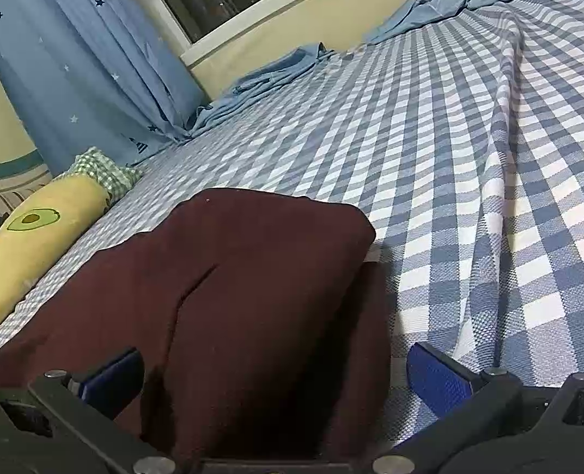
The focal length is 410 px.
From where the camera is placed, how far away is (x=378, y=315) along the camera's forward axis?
14.8cm

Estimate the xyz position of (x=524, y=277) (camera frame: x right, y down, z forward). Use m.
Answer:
(0.098, 0.016, 0.150)

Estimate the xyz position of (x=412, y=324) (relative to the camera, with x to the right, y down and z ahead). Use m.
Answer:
(0.050, 0.036, 0.161)

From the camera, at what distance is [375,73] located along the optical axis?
2.187 ft

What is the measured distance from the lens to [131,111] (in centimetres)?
150.5

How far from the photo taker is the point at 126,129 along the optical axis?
1.607 metres

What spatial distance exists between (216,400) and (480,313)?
0.309 feet

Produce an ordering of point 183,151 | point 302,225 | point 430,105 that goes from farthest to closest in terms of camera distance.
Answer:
point 183,151 > point 430,105 > point 302,225

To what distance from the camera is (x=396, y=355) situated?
0.472ft

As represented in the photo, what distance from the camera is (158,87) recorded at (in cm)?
132.9

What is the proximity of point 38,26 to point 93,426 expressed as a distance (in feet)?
6.323

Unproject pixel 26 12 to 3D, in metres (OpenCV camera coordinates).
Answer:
(-1.160, -1.016, 1.309)

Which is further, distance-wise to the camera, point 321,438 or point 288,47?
point 288,47

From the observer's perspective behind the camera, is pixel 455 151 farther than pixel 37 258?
No

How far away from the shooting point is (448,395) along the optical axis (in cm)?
10.0

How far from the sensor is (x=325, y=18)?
4.099 ft

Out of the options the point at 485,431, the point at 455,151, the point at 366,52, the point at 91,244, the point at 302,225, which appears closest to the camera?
the point at 485,431

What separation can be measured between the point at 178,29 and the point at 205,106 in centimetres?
38.5

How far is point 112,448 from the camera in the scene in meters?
0.058

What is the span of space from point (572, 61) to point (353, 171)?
24.9 centimetres

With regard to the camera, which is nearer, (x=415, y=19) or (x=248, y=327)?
(x=248, y=327)

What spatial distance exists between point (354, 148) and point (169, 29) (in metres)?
1.412
